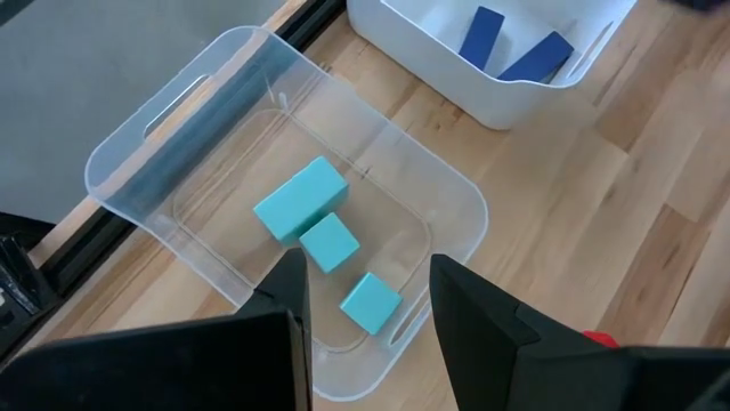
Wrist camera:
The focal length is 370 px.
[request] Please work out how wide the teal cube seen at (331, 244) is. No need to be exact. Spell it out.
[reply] Thirty millimetres.
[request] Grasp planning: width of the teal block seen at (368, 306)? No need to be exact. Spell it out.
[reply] Twenty-eight millimetres.
